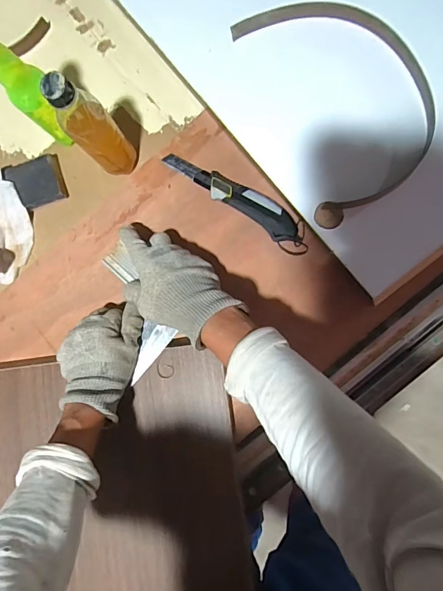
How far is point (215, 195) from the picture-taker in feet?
1.690

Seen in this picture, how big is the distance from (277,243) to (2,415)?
0.426m

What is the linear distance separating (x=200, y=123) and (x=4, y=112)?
31.1 centimetres

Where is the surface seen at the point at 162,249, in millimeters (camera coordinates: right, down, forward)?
(-68, -54, 457)

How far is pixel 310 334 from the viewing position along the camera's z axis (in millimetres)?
488

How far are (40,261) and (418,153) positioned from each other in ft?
1.679

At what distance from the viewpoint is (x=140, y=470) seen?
1.599 ft

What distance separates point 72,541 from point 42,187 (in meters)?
0.446

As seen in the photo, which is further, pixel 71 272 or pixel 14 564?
pixel 71 272

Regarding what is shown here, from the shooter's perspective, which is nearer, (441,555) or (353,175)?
(441,555)

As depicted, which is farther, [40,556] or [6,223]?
[6,223]

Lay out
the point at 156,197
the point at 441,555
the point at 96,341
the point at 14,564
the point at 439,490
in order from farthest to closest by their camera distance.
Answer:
the point at 156,197 → the point at 96,341 → the point at 14,564 → the point at 439,490 → the point at 441,555

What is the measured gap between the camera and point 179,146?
53.8 centimetres

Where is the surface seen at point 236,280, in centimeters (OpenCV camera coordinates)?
(2.0, -2.0, 51.2)

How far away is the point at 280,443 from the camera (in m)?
0.332

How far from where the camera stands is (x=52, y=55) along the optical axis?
58.6 centimetres

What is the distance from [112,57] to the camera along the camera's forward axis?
58.4 cm

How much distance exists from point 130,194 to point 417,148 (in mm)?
367

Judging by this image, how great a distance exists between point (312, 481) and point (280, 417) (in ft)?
0.177

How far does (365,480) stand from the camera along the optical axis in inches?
10.97

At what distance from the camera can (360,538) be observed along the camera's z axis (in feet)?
0.881

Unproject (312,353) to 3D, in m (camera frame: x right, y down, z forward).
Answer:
(0.114, 0.072, 0.489)

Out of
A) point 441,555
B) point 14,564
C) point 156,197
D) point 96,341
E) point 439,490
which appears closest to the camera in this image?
point 441,555
